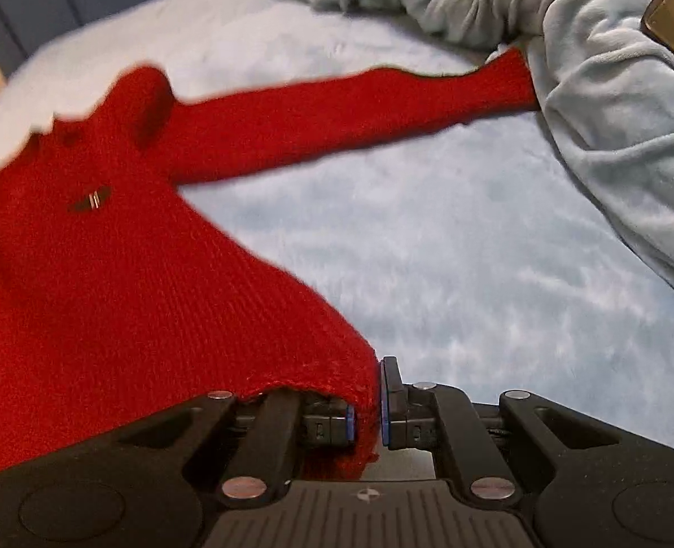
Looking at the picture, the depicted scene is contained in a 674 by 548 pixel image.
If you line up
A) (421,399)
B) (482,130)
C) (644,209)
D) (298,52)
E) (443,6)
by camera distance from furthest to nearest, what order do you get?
1. (298,52)
2. (443,6)
3. (482,130)
4. (644,209)
5. (421,399)

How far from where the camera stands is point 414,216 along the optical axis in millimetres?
314

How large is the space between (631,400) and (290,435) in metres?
0.226

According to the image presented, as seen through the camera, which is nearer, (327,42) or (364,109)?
(364,109)

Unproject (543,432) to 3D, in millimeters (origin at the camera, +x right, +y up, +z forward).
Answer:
(40, -31, 71)

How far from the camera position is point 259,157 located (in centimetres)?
36.9

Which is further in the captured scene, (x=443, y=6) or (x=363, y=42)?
(x=363, y=42)

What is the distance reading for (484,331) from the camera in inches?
9.77

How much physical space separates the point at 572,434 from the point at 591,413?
0.168m

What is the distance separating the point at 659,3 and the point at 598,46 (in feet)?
0.224

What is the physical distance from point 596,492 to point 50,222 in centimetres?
41.2

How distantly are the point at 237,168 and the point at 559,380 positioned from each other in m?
0.312

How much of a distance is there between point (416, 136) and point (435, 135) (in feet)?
0.058

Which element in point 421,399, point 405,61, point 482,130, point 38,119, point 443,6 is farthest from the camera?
point 38,119

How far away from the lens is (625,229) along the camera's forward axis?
26.6cm

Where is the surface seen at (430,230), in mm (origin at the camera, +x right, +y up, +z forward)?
(68, 32, 303)

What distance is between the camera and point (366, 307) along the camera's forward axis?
10.71 inches

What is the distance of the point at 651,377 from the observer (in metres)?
0.204

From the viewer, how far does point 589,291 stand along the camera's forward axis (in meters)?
0.250

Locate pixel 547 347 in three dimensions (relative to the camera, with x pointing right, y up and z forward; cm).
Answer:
(12.8, -4.6, 23.3)

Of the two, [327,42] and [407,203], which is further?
[327,42]

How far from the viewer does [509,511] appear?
0.051 m

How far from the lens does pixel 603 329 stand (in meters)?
0.231
